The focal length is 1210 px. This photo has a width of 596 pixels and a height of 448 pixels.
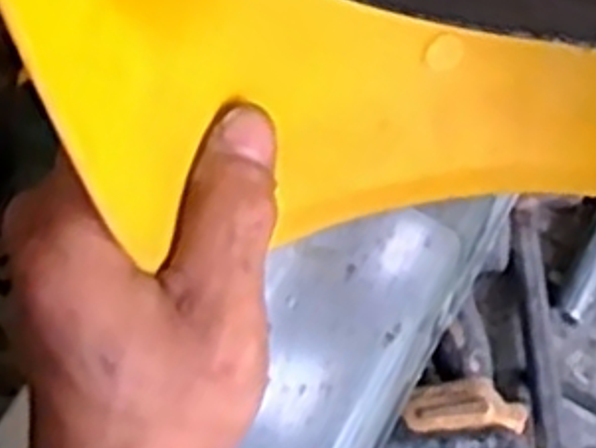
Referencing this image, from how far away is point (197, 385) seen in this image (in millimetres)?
308

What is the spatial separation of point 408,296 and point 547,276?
495 mm

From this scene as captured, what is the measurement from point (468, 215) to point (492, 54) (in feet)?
0.440

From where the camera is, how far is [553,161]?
0.390 meters

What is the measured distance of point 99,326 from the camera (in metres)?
0.298

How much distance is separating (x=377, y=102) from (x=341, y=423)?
146 millimetres

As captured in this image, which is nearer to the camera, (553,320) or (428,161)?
(428,161)

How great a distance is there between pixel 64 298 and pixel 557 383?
2.155 feet

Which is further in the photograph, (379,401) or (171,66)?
(379,401)

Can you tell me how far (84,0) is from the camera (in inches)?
10.10

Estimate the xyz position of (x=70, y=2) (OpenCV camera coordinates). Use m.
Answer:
(-0.046, -0.045, 0.251)

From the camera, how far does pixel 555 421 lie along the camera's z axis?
886 millimetres

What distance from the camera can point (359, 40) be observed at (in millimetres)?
354

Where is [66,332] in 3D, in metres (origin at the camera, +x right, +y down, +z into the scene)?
(-0.056, 0.026, 0.299)

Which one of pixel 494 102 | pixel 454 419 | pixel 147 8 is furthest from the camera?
pixel 454 419

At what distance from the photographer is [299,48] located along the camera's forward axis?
1.129ft

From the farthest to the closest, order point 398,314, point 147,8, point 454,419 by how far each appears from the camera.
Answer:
point 454,419
point 398,314
point 147,8

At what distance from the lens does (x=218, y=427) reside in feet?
1.045

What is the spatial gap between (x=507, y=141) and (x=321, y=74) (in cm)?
7.1

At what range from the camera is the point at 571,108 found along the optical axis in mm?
380

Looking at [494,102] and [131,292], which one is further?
[494,102]

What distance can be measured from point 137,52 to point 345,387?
0.706 feet

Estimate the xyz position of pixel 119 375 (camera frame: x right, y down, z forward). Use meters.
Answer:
(-0.044, 0.037, 0.301)
